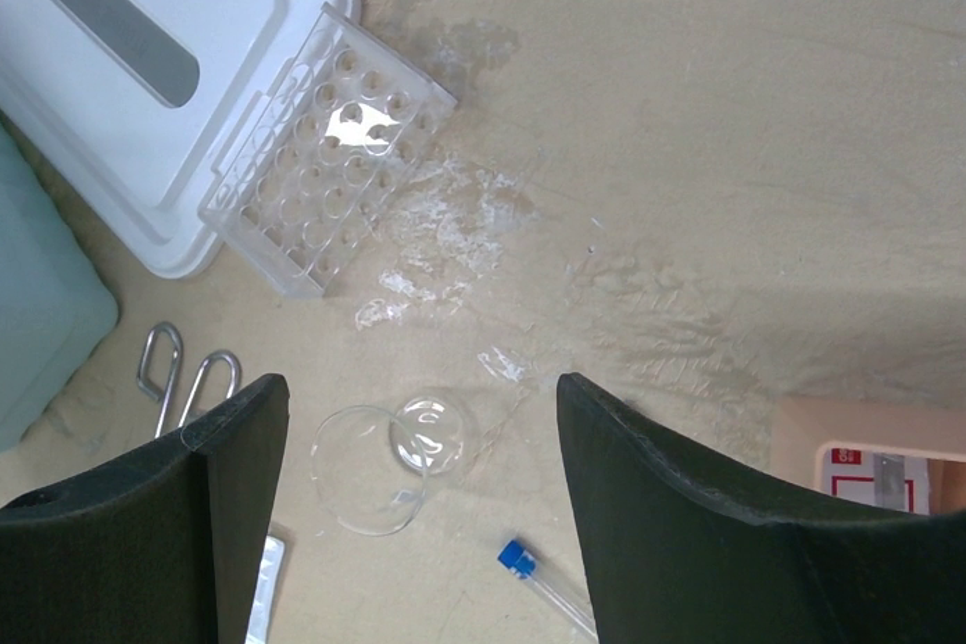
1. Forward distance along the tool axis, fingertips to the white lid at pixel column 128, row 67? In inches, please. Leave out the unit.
11
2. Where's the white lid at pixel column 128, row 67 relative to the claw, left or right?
left
